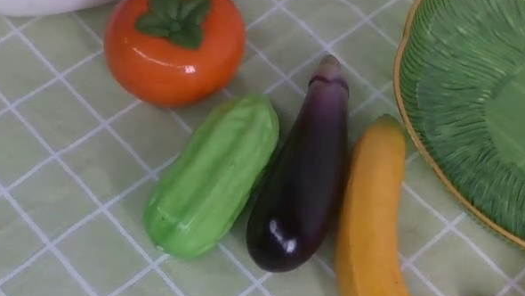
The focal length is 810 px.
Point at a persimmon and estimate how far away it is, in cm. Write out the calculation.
Pixel: (173, 29)
Edge pixels: (104, 42), (244, 42)
Apparent span = 244 - 104 = 140 px
True span ~ 8.6 cm
Distance = focal length * true span / apparent span = 810 * 8.6 / 140 = 49.8 cm
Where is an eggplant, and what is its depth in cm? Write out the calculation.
Pixel: (301, 188)
Edge pixels: (276, 152), (344, 185)
Apparent span = sqrt((344 - 276)**2 + (185 - 152)**2) = 76 px
True span ~ 4.4 cm
Distance = focal length * true span / apparent span = 810 * 4.4 / 76 = 46.9 cm
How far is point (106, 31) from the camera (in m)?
0.503
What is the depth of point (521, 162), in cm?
52.2
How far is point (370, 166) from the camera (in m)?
0.478
